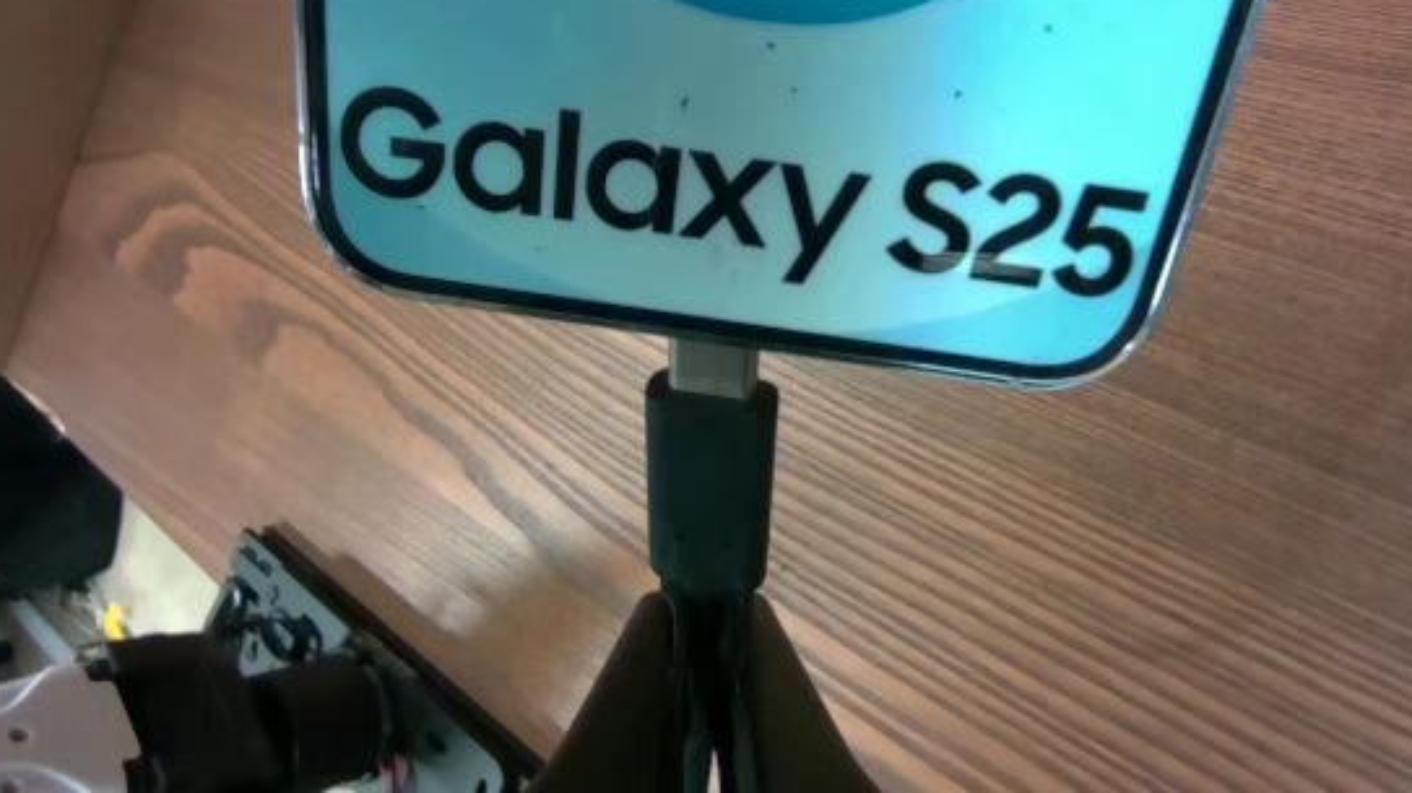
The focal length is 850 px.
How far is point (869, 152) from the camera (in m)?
0.071
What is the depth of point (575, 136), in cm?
7.3
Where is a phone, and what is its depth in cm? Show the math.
Position in the image: (776, 102)
Endpoints: (302, 120), (1220, 120)
Apparent span = 1220 - 302 = 918 px
True span ≈ 7.8 cm
Depth = focal length * true span / apparent span = 850 * 7.8 / 918 = 7.2 cm
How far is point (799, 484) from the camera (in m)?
0.369
